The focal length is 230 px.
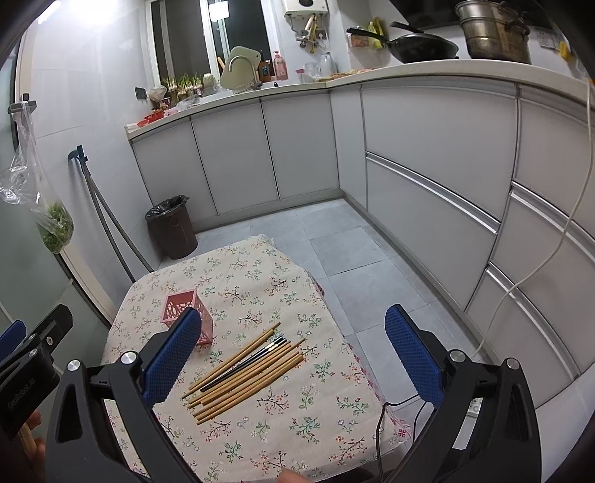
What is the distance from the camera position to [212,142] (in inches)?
45.53

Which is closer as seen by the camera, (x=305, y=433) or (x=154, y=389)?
(x=154, y=389)

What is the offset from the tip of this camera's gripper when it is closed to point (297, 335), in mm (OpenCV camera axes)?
(7, 145, 308)

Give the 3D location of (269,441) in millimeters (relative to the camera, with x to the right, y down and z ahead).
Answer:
(-39, 310, 261)

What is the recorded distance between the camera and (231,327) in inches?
18.70

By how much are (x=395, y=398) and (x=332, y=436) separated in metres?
0.348

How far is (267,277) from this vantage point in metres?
0.580

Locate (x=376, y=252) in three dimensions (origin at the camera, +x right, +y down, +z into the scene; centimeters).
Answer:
(38.6, 3.1, 101.9)

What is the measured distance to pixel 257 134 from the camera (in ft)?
3.914

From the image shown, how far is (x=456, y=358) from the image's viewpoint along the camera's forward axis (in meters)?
0.061

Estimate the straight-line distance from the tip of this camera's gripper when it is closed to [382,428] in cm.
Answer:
30.6

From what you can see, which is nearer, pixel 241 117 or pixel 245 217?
pixel 241 117

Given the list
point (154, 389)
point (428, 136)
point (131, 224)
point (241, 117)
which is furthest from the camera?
point (241, 117)

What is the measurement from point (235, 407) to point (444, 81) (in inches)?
34.45

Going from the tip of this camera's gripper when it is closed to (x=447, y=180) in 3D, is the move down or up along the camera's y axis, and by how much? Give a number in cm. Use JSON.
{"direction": "up", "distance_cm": 22.4}

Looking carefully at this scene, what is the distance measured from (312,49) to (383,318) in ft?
6.350

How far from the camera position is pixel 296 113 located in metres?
1.166

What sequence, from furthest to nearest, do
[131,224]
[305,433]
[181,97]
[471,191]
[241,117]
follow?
1. [181,97]
2. [241,117]
3. [131,224]
4. [471,191]
5. [305,433]

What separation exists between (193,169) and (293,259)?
2.612 ft

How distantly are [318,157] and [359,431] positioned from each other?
53.95 inches

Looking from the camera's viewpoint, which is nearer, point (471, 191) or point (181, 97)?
point (471, 191)

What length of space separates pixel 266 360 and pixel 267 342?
47 millimetres

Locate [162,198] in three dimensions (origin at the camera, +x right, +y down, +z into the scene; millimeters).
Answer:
(-830, -294, 1259)

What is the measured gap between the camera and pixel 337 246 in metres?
1.105

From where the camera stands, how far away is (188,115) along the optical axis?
1.036m

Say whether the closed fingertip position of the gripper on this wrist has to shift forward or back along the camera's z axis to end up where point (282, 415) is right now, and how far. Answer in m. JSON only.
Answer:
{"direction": "forward", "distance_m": 0.173}

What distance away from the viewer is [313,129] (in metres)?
1.238
